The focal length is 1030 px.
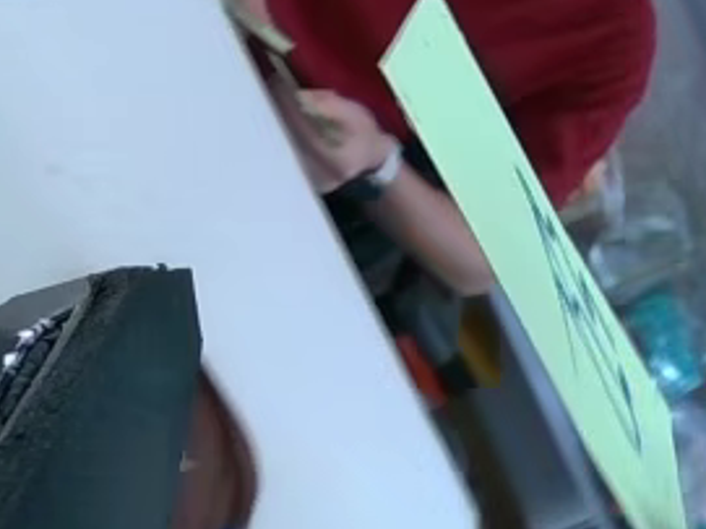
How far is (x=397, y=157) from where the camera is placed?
3.506ft

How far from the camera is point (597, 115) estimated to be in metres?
1.178

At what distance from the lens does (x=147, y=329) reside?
0.089 metres

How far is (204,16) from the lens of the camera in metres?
0.610

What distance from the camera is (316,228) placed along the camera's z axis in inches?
25.30

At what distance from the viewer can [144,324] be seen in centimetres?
8.8

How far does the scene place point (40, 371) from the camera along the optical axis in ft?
0.244

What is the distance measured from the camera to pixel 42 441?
0.224ft

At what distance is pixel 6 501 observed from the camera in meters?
0.065
